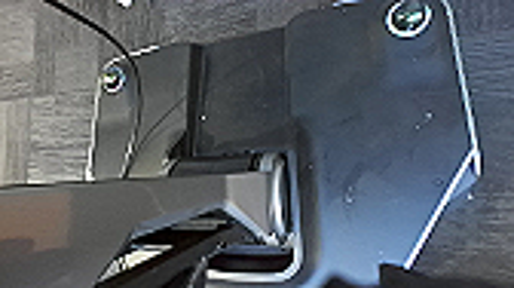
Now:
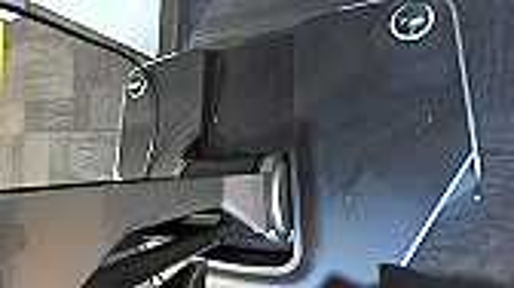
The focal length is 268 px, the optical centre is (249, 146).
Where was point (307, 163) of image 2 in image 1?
[304, 163]
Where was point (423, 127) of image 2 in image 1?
[423, 124]
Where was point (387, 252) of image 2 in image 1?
[387, 253]
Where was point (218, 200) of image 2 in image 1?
[221, 201]
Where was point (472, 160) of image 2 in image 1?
[472, 158]
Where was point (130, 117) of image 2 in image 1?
[105, 115]
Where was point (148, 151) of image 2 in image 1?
[126, 152]
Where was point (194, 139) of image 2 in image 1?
[179, 138]
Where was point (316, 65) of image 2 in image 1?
[312, 61]
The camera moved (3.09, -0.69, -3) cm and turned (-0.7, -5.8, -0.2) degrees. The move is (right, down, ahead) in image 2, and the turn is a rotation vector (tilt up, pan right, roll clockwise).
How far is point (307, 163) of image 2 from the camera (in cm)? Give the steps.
In image 1: (304, 163)
Lens distortion: small
Corrected for the turn = (304, 163) rotated by (0.7, 5.8, 0.2) degrees = (333, 160)
Parallax in x = 333 - 307 = 26 px
Pixels from centre = 333 - 249 = 84 px
Depth = (focal length * move right - pixels from centre * move ahead) / parallax = (268 * 3.09 - 84 * (-3)) / 26 = (828.12 - (-252)) / 26 = 1080.12 / 26 = 41.5 cm
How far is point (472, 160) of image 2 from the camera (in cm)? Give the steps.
In image 1: (472, 158)
Lens distortion: small
Corrected for the turn = (472, 158) rotated by (0.7, 5.8, 0.2) degrees = (522, 157)
Parallax in x = 522 - 472 = 50 px
Pixels from centre = 522 - 249 = 273 px
Depth = (focal length * move right - pixels from centre * move ahead) / parallax = (268 * 3.09 - 273 * (-3)) / 50 = (828.12 - (-819)) / 50 = 1647.12 / 50 = 32.9 cm
